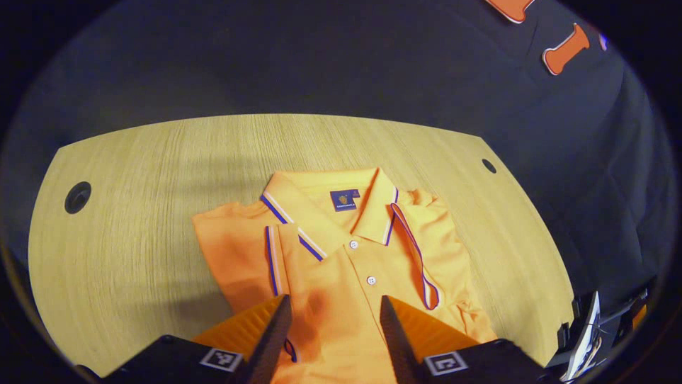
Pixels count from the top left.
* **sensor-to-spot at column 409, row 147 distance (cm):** 42.0
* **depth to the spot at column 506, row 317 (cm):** 24.7
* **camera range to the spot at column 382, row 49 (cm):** 27.3
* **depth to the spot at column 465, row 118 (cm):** 48.2
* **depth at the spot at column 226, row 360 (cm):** 5.5
